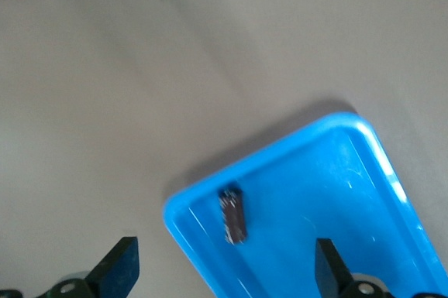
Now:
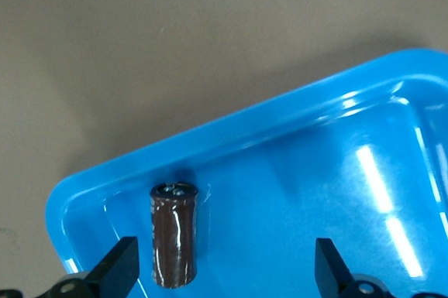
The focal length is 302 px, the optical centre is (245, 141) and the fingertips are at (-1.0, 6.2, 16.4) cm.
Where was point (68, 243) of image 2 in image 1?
[178, 230]
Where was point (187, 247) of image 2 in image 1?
[241, 221]
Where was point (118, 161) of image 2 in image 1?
[197, 184]
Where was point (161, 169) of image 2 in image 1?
[220, 184]
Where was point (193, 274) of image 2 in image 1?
[246, 235]
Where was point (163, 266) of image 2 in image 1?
[231, 232]
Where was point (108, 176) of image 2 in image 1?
[192, 192]
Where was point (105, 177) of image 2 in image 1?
[191, 193]
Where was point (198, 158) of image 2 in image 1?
[238, 176]
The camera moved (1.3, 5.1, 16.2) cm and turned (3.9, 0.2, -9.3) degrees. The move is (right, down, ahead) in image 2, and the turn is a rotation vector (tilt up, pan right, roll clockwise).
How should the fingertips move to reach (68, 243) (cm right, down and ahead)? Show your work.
Same point in image 1: (178, 230)
Lens distortion: small
With the camera's turn undone = (178, 230) rotated by (-3.9, -0.2, 9.3) degrees = (160, 240)
Disparity in x = 160 - 68 = 92 px
Pixels from centre = 160 - 245 = -85 px
Depth = (focal length * move right - pixels from centre * move ahead) / disparity = (302 * 1.3 - (-85) * 16.2) / 92 = (392.6 - (-1377)) / 92 = 1769.6 / 92 = 19.2 cm
Right of the camera ~ -11.4 cm
Down from the camera ~ 6.6 cm
Offset = (right, down, depth) - fingertips = (-11.4, 6.6, 19.2) - (-1.0, 6.2, 16.4) = (-10.4, 0.4, 2.8) cm
If I closed now, would that point be between the fingertips? no
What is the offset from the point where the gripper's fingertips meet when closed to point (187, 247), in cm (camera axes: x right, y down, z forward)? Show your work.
Same point in image 1: (241, 221)
Lens distortion: small
With the camera's turn undone = (241, 221) rotated by (-3.9, -0.2, 9.3) degrees = (225, 242)
Disparity in x = 225 - 187 = 38 px
Pixels from centre = 225 - 245 = -20 px
Depth = (focal length * move right - pixels from centre * move ahead) / disparity = (302 * 1.3 - (-20) * 16.2) / 38 = (392.6 - (-324)) / 38 = 716.6 / 38 = 18.9 cm
Right of the camera = (x - centre x) * depth / focal length = (187 - 245) * 18.9 / 302 = -3.6 cm
Down from the camera = (y - centre y) * depth / focal length = (247 - 141) * 18.9 / 302 = 6.6 cm
Offset = (right, down, depth) - fingertips = (-3.6, 6.6, 18.9) - (-1.0, 6.2, 16.4) = (-2.6, 0.4, 2.5) cm
If I closed now, would that point be between the fingertips? no
